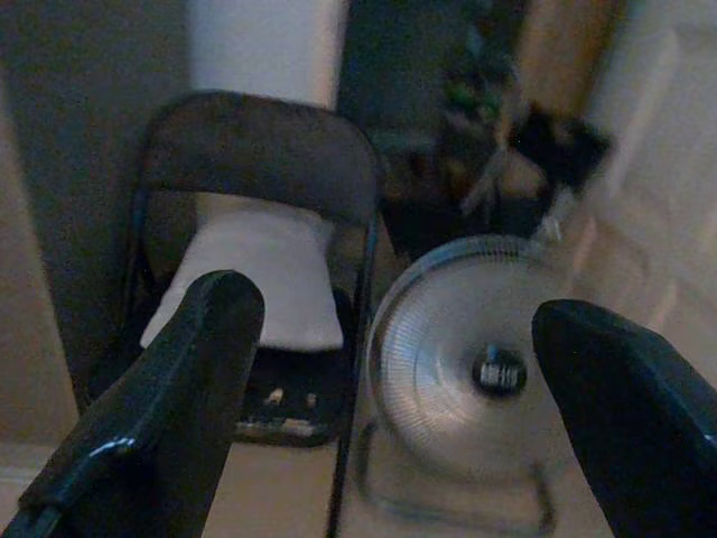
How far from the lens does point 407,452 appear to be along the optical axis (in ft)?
2.670

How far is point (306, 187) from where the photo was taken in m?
0.764

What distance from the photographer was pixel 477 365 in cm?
76.5

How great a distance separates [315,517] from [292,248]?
0.490m

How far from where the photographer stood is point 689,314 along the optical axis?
82.0cm

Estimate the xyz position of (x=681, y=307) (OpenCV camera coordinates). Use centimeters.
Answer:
(58.7, 7.2, 83.6)

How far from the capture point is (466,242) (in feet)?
2.627

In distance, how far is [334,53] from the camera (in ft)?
3.188

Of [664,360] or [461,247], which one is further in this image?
[461,247]

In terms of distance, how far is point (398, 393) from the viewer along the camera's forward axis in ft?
2.622

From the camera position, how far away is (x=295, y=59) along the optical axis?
965 mm

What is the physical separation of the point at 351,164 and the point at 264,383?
0.375 m

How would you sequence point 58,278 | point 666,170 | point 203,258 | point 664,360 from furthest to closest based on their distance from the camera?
point 666,170
point 203,258
point 58,278
point 664,360

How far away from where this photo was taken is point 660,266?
88.8cm

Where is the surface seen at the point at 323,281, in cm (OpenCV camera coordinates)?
(-6.3, 2.1, 73.4)

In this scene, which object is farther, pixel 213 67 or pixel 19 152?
pixel 213 67

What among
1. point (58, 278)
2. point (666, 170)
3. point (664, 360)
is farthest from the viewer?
point (666, 170)

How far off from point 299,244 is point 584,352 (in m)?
0.711

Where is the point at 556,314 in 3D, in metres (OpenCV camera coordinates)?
(0.041, 0.010, 0.097)

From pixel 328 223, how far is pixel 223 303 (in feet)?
2.573

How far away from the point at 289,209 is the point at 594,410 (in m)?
0.790

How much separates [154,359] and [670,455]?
2.98 inches

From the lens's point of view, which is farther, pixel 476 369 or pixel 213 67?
pixel 213 67
